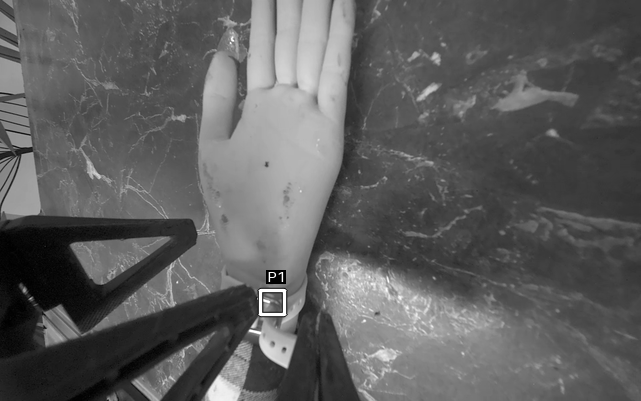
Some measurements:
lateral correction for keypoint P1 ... 2.2 cm left.
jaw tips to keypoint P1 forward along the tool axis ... 1.8 cm.
